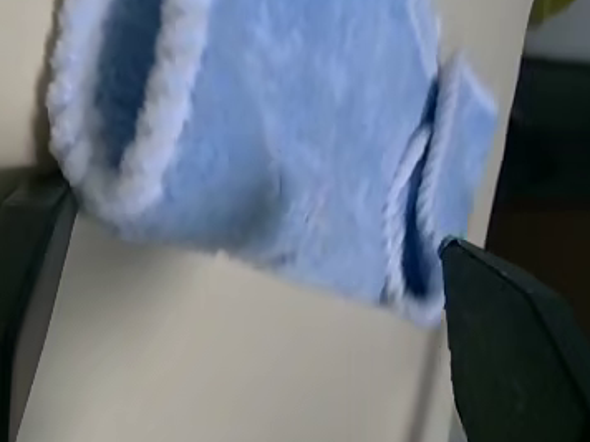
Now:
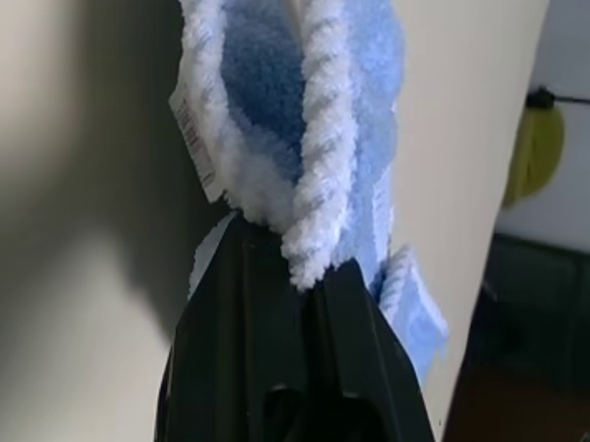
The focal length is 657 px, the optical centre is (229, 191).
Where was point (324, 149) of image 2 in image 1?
moved
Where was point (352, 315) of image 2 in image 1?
on the gripper
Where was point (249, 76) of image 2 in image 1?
moved
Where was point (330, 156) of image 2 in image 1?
moved
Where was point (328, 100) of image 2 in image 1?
moved
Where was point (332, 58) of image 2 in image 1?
moved
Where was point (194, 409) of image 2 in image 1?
on the gripper
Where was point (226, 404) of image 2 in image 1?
on the gripper
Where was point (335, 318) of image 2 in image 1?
on the gripper
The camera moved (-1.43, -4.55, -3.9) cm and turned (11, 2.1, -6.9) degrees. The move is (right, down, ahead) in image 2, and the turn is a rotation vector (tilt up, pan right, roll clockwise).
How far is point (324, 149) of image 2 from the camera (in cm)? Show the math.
In image 1: it moved, so can't triangulate
Depth by eye ≈ 10.7 cm
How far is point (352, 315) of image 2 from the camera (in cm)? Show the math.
In image 1: it moves with the camera, so can't triangulate
Depth by eye ≈ 9.4 cm
